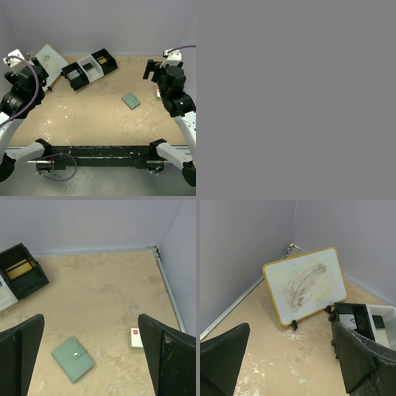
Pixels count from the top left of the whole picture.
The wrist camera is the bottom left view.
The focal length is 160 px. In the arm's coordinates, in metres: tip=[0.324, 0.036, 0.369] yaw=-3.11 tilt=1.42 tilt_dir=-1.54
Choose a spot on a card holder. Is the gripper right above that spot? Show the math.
Card holder: at (72, 359)
Spot straight below the gripper: (93, 367)
Offset right in the image ≈ -0.059 m
Offset up in the image ≈ 0.021 m
Image right, in the arm's axes = (cos(yaw), sin(yaw)) = (cos(-3.11), sin(-3.11)) = (-1.000, -0.032)
Image up, in the arm's axes = (-sin(yaw), cos(yaw)) = (0.032, -1.000)
Move = offset right × image right + offset up × image up = -0.059 × (-1.000, -0.032) + 0.021 × (0.032, -1.000) = (0.060, -0.019) m
Target = tip + move = (0.324, 0.036) + (0.060, -0.019) = (0.384, 0.017) m
Length of the move = √(0.060² + (-0.019)²) = 0.063 m
Lined up (within 0.02 m)? 0.063 ≥ 0.02, so no
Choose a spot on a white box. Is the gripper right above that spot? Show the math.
White box: at (135, 338)
Spot straight below the gripper: (93, 367)
Offset right in the image ≈ 0.121 m
Offset up in the image ≈ 0.074 m
Image right, in the arm's axes = (cos(yaw), sin(yaw)) = (cos(-3.11), sin(-3.11)) = (-1.000, -0.032)
Image up, in the arm's axes = (-sin(yaw), cos(yaw)) = (0.032, -1.000)
Move = offset right × image right + offset up × image up = 0.121 × (-1.000, -0.032) + 0.074 × (0.032, -1.000) = (-0.119, -0.078) m
Target = tip + move = (0.324, 0.036) + (-0.119, -0.078) = (0.205, -0.042) m
Length of the move = √((-0.119)² + (-0.078)²) = 0.142 m
Lined up (within 0.02 m)? 0.142 ≥ 0.02, so no
